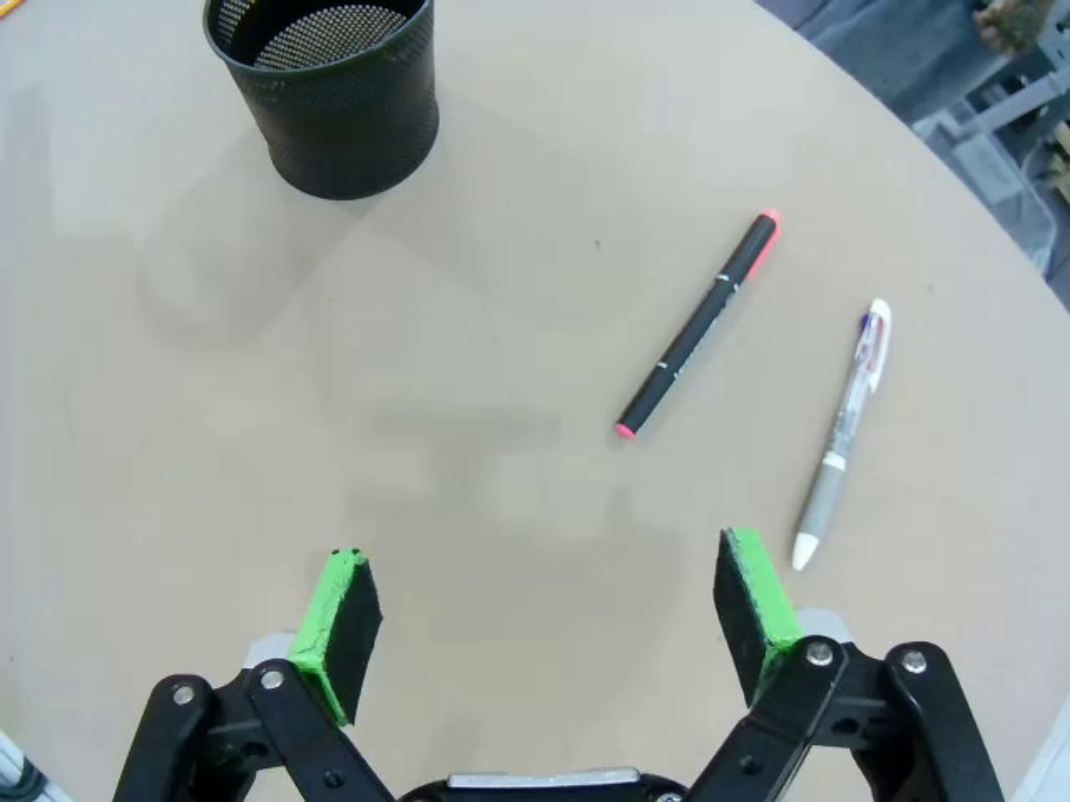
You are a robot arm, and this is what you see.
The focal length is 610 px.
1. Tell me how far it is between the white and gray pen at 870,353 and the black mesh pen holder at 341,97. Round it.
roughly 10 inches
